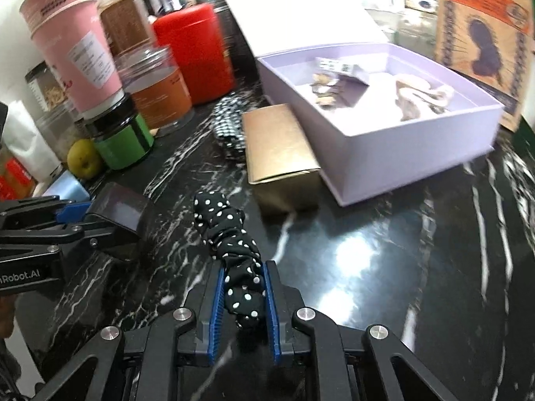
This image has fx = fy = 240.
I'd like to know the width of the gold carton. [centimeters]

4.6cm.

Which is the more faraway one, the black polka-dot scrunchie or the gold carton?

The gold carton.

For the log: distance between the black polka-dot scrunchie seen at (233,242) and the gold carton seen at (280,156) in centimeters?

6.8cm.

